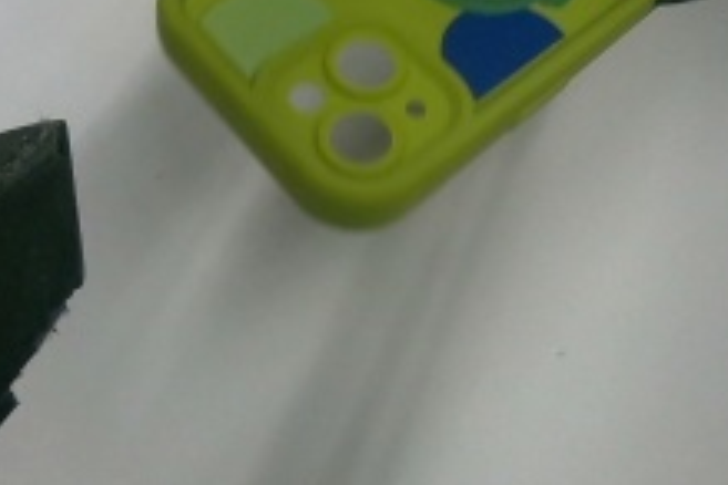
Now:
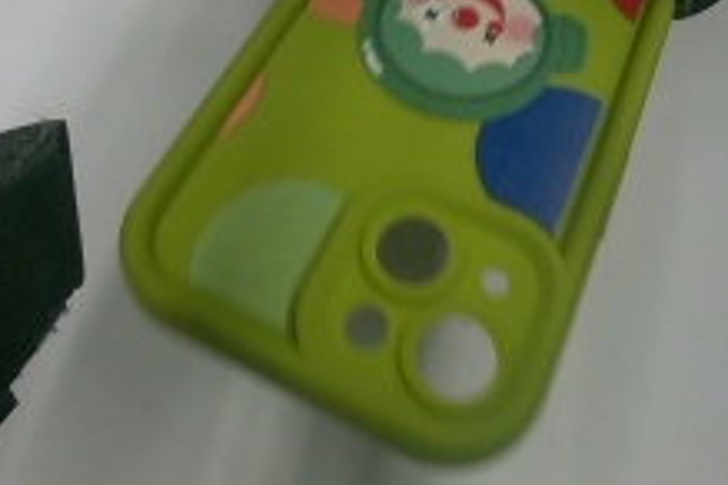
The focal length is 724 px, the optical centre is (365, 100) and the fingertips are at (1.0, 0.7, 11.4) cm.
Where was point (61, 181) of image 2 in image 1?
[380, 140]
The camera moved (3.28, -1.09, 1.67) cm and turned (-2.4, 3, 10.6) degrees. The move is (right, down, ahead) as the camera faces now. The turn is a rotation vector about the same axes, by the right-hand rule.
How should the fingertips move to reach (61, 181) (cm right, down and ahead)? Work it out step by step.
Same point in image 1: (380, 140)
Lens distortion: small
Without the rotation = (380, 140) rotated by (2.4, -3, -10.6) degrees = (347, 110)
Shift in x = 347 - 61 = 286 px
Pixels from centre = 347 - 365 = -18 px
Depth = (focal length × move right - pixels from centre × move ahead) / shift = (724 × 3.28 - (-18) × 1.67) / 286 = (2374.72 - (-30.06)) / 286 = 2404.78 / 286 = 8.4 cm
Right of the camera = (x - centre x) × depth / focal length = (61 - 365) × 8.4 / 724 = -3.5 cm
Down from the camera = (y - centre y) × depth / focal length = (181 - 100) × 8.4 / 724 = 0.9 cm
Offset = (right, down, depth) - fingertips = (-3.5, 0.9, 8.4) - (1.0, 0.7, 11.4) = (-4.5, 0.2, -3.0) cm
Would the fingertips close on that exact spot? maybe
